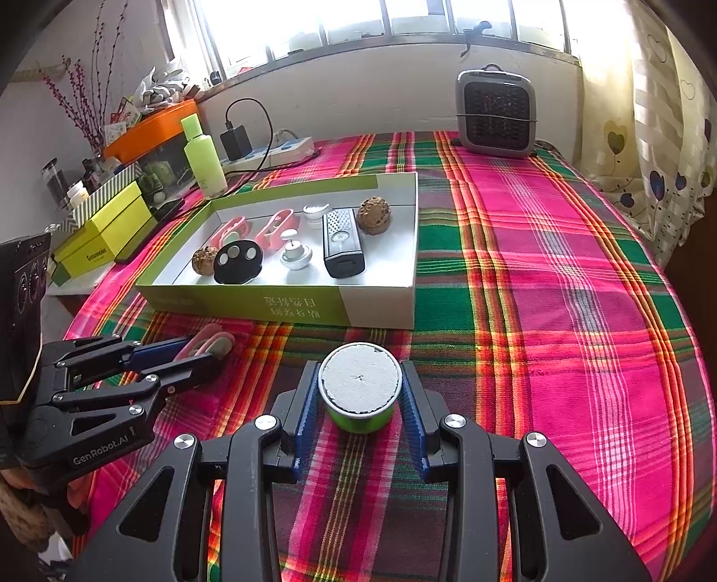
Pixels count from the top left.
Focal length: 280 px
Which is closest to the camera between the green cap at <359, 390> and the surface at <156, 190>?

green cap at <359, 390>

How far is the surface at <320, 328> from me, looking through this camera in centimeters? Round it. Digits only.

17

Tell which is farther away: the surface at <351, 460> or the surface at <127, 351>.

surface at <127, 351>

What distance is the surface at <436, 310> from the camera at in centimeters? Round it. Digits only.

16

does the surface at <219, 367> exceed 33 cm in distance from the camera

No

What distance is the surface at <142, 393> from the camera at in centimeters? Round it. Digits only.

10

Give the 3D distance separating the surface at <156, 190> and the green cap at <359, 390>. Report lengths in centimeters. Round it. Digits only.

72

